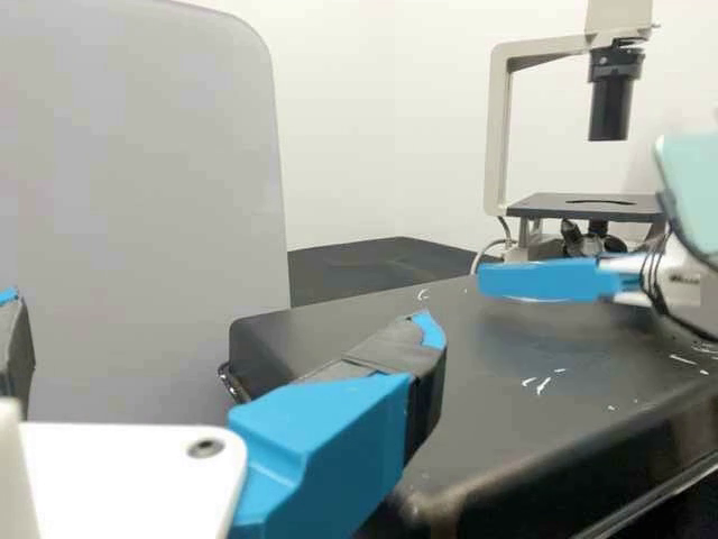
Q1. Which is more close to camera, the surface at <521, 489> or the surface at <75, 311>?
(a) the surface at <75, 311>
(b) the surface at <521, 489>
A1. b

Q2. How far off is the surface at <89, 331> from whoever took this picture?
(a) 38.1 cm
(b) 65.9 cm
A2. a

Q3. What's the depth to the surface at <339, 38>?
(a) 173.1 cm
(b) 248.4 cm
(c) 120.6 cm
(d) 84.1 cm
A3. c

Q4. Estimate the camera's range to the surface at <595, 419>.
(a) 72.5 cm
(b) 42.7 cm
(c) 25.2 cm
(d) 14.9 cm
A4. c

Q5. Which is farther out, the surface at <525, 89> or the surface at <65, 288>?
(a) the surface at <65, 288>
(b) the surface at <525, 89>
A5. b

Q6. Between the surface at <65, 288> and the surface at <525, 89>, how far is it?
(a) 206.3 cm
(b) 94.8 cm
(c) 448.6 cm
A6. b

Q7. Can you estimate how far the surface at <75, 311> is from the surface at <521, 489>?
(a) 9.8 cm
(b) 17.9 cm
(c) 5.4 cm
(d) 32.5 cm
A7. d

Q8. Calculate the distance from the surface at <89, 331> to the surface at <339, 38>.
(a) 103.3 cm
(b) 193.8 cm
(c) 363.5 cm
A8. a

